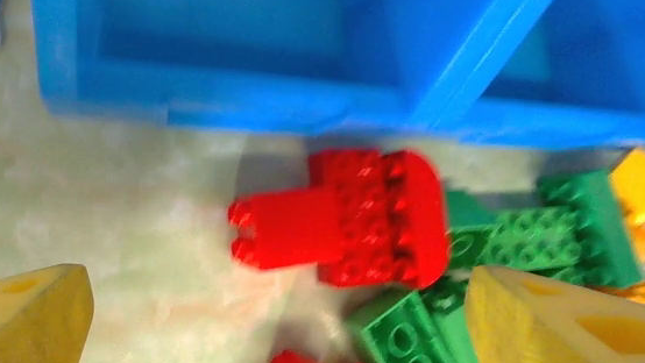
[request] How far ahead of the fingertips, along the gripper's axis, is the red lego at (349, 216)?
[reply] approximately 95 millimetres
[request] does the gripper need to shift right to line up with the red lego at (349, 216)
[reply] yes
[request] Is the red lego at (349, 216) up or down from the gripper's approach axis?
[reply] down
